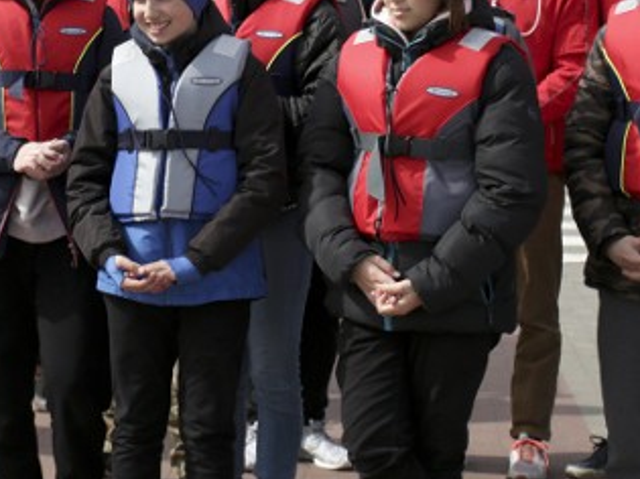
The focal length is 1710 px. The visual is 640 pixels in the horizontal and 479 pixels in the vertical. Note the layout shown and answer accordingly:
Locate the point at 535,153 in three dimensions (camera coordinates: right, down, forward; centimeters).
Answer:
(52, -21, 424)

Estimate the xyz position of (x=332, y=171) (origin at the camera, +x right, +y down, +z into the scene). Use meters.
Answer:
(0.03, -0.17, 4.40)

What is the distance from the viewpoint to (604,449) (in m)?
6.22

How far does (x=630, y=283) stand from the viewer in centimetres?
451

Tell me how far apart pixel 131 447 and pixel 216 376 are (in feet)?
0.98

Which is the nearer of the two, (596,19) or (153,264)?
(153,264)

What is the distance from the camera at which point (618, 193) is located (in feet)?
14.9

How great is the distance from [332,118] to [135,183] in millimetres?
537

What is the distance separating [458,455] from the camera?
14.5 feet

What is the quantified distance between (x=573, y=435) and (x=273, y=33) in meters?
2.63

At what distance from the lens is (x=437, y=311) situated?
4.26 meters

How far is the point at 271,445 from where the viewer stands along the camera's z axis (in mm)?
4891

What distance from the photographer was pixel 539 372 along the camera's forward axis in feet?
19.5

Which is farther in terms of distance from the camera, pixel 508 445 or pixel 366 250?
pixel 508 445

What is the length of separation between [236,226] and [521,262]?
5.96 ft

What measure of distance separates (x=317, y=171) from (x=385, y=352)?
1.61 feet

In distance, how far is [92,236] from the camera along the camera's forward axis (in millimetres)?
4401

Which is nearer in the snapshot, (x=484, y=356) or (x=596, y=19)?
(x=484, y=356)

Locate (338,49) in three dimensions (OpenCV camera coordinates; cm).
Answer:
(5, -51, 464)

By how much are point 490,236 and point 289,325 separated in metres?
0.92

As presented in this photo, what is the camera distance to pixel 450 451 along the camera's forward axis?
4.40m
